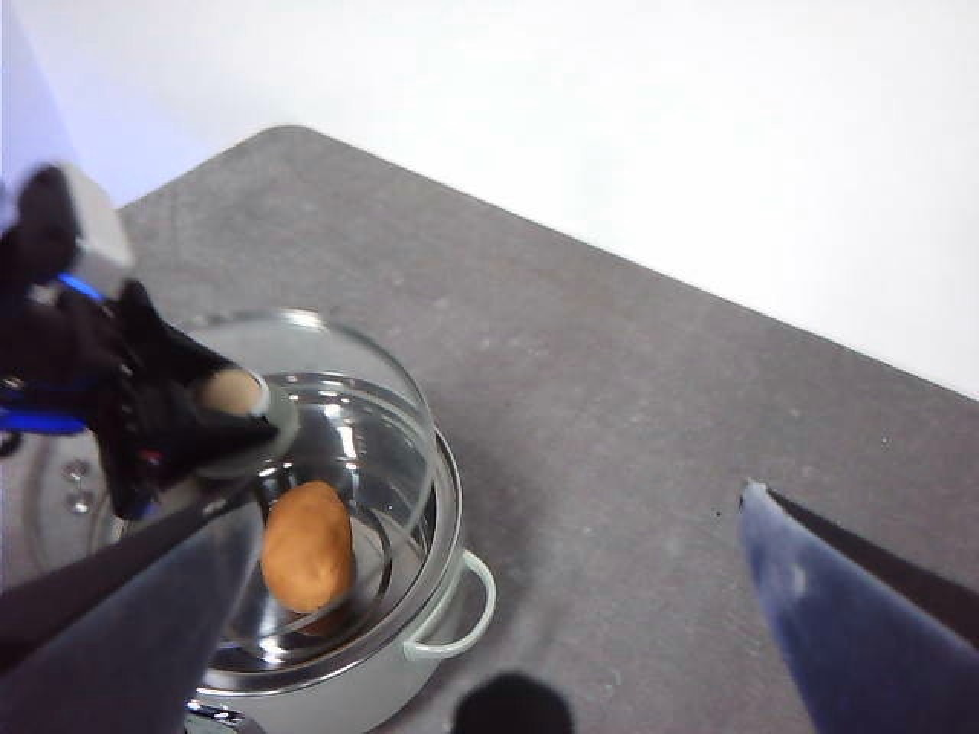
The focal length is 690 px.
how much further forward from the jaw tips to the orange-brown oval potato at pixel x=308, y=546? 28.0cm
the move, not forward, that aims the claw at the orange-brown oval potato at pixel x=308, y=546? 13.1cm to the left and 21.4cm down
